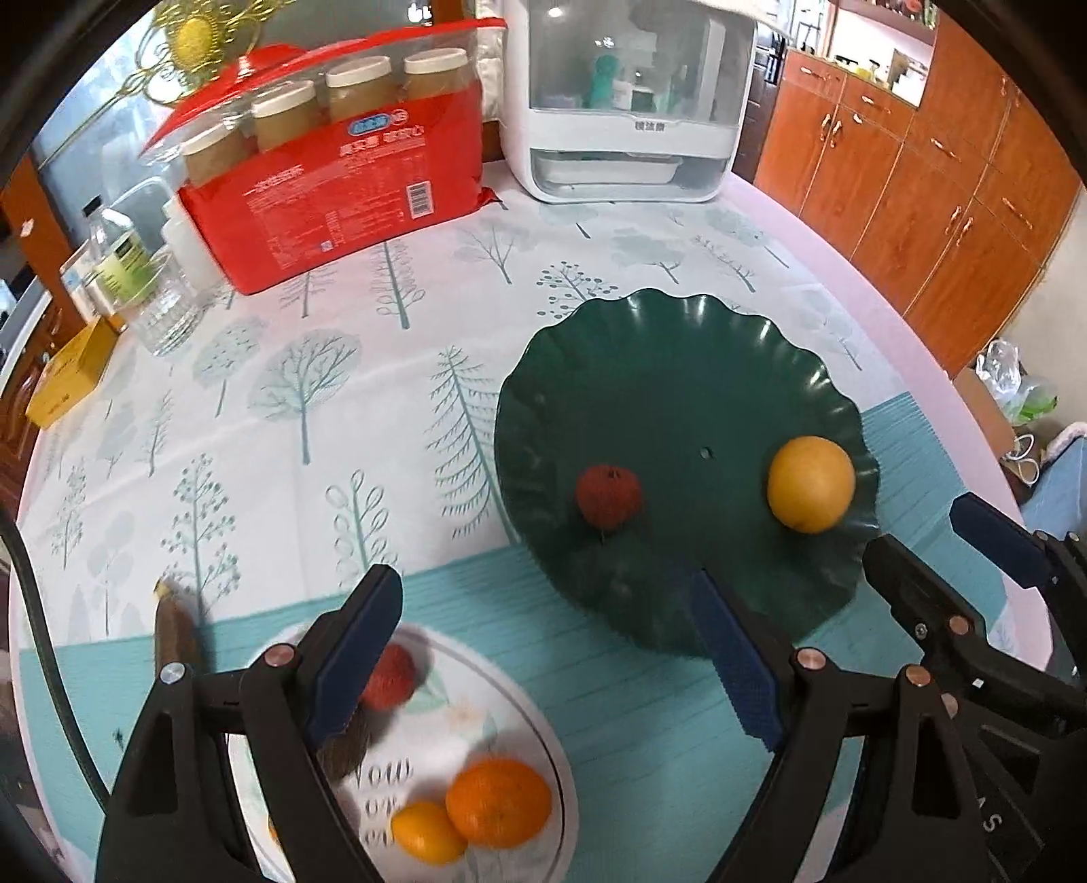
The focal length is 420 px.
Which of the yellow round fruit seen at <811, 483> or the small red fruit seen at <609, 494> could be slid right, as the camera sees it, without getting any closer to the other? the yellow round fruit
If I exchange the positions of the red lychee-like fruit seen at <391, 676> and the small red fruit seen at <609, 494>, which way does the red lychee-like fruit seen at <391, 676> travel in this photo, right or left? right
If the yellow round fruit seen at <811, 483> were pulled directly toward the red lychee-like fruit seen at <391, 676>, would it move to the right or left in the image? left
